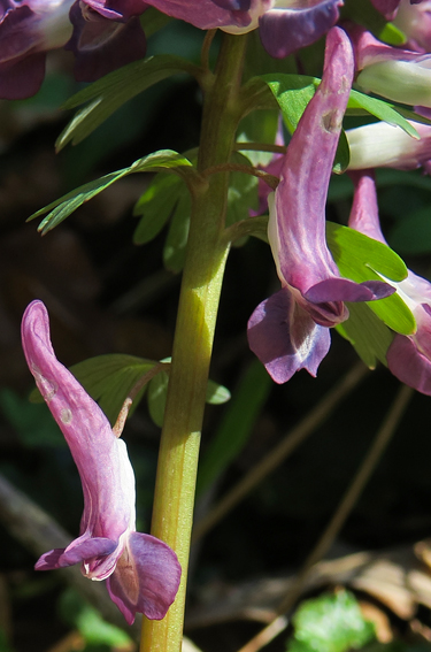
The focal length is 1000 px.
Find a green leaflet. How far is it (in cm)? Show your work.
Position in the image: (105, 182)
Endpoints: (28, 221), (181, 154)
Size in pixels = √((181 - 28)² + (221 - 154)²) = 167 px
Physical size ≈ 1.2 cm
Depth = focal length · physical size / size in pixels = 1000 · 1.2 / 167 = 7.2 cm
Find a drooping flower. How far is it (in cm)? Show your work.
Position in the image: (303, 235)
Endpoints: (286, 380), (335, 28)
Size in pixels = √((335 - 286)² + (380 - 28)²) = 355 px
Physical size ≈ 2.4 cm
Depth = focal length · physical size / size in pixels = 1000 · 2.4 / 355 = 6.8 cm
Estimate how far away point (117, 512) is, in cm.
7.0
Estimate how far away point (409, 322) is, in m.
0.07
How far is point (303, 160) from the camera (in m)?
0.07
